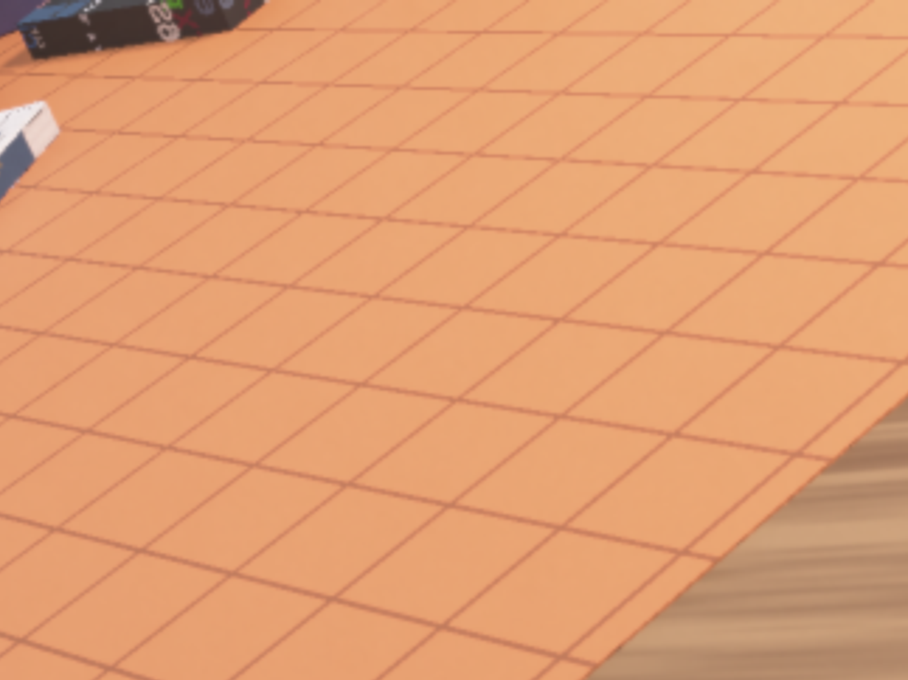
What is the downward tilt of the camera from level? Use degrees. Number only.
23

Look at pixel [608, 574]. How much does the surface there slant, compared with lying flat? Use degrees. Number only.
0

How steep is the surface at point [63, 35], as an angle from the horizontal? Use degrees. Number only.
90

